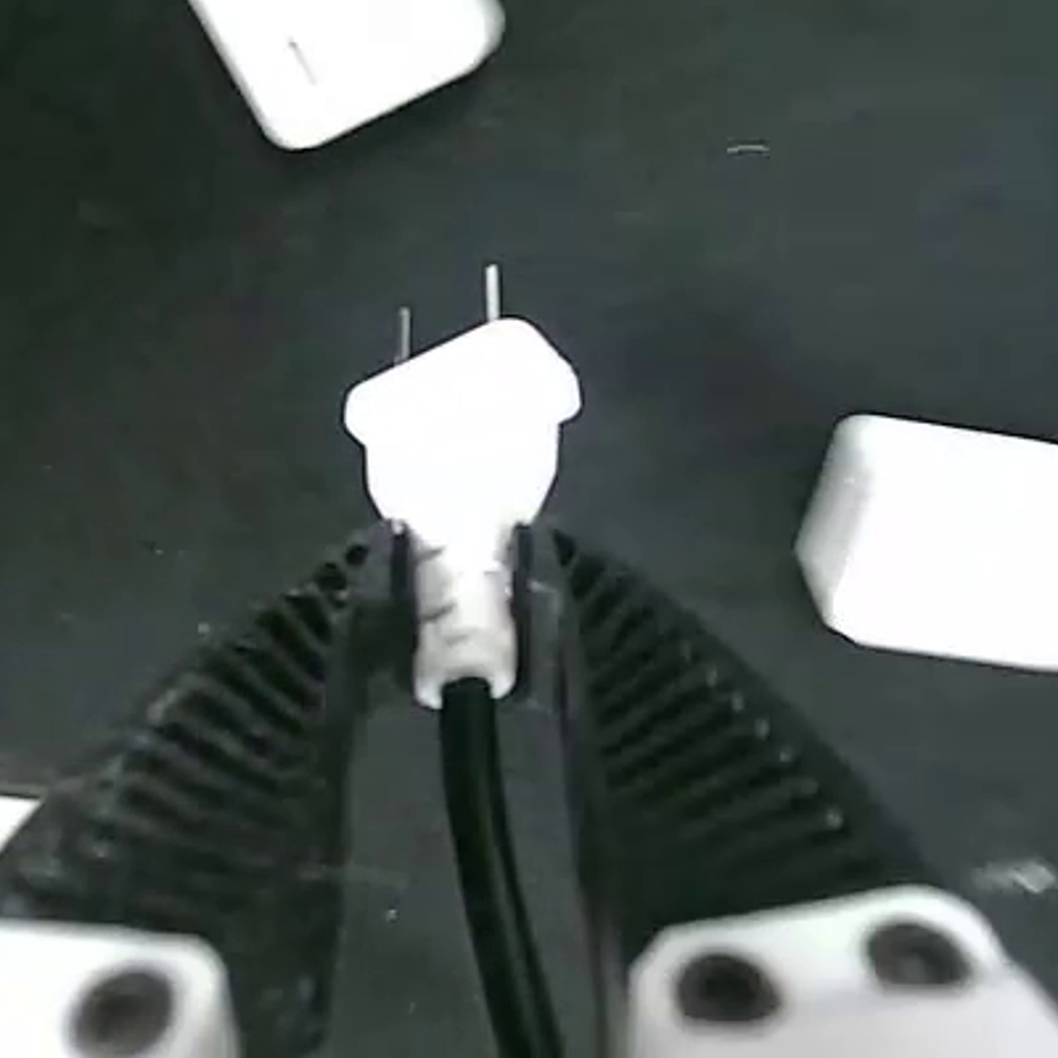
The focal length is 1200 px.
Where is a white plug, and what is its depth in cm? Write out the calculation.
Location: (964, 543)
Opposite edges: (999, 662), (1032, 443)
Size in the image = sqrt((1032 - 999)^2 + (662 - 443)^2) = 221 px
Physical size: about 3.4 cm
Distance = focal length * physical size / size in the image = 1200 * 3.4 / 221 = 18.5 cm
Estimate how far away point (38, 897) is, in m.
0.081
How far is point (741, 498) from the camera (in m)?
0.196
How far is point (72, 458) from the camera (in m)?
0.202
